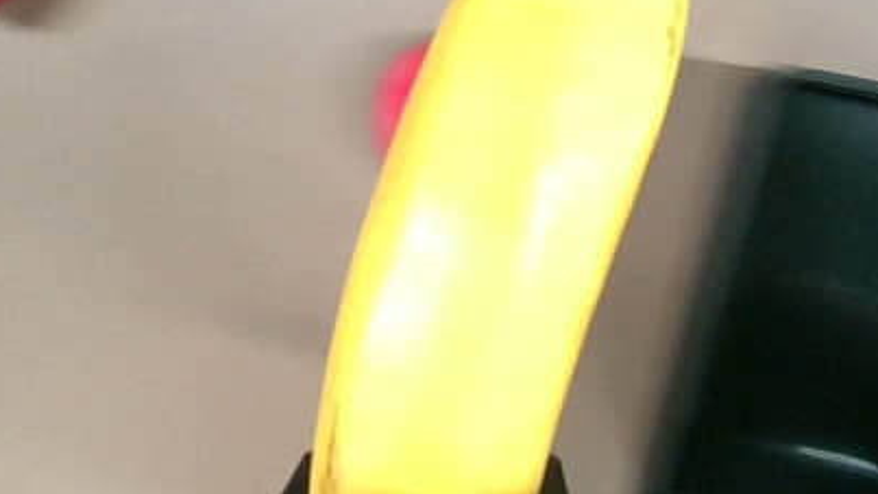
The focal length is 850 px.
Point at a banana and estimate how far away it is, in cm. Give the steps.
Location: (515, 162)
Opposite edges: (356, 254), (589, 318)
Size in pixels = √((589 − 356)² + (318 − 254)²) = 242 px
Physical size ≈ 3.4 cm
Depth = focal length × physical size ÷ size in pixels = 850 × 3.4 ÷ 242 = 11.9 cm
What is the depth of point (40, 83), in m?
0.443
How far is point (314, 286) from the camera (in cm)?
44.6
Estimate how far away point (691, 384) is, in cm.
42.4
